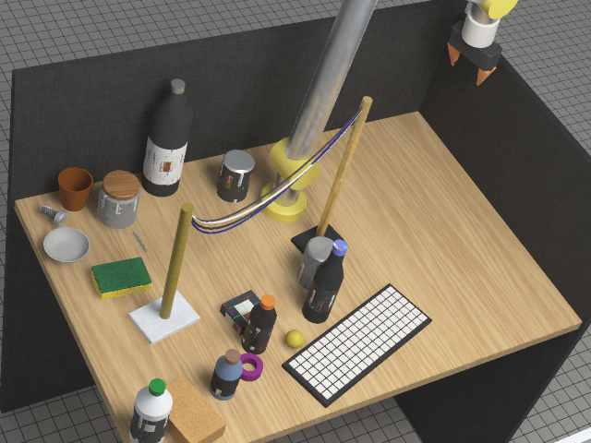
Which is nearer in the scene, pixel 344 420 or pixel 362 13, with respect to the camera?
pixel 362 13

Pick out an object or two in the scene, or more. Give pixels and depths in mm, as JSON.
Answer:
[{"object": "box", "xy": [192, 415], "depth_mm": 2129}, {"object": "jar", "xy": [118, 199], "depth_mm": 2382}]

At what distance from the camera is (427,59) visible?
2796 mm

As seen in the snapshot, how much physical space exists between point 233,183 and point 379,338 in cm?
49.1

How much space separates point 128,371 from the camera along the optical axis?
2.216 m

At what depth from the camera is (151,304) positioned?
2321 mm

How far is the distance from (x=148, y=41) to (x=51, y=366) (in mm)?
1663

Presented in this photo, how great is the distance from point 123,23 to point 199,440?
2.566m

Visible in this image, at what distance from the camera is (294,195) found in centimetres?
254.1

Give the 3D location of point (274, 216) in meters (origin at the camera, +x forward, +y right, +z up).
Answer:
(2.559, -0.048, 0.012)

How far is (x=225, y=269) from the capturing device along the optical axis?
2.447 meters

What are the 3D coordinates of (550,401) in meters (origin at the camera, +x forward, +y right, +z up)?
(3.531, 0.816, -0.577)

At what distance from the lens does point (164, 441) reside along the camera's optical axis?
2.129m

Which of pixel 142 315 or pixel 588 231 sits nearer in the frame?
pixel 142 315

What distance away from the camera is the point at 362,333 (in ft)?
7.833

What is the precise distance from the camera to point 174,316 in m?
2.312

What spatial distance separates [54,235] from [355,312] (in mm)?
675
